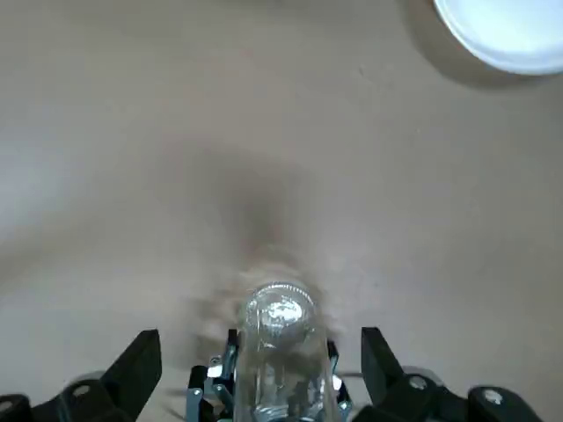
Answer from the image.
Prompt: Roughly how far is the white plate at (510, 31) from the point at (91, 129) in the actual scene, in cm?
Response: 35.0 cm.

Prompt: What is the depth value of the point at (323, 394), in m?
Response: 0.245 m.

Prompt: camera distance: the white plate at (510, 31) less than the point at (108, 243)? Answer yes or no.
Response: Yes.

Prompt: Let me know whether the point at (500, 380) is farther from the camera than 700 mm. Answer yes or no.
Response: No.

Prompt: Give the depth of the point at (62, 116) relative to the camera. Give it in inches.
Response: 11.3 in.

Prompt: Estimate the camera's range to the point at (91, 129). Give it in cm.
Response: 29.0 cm.

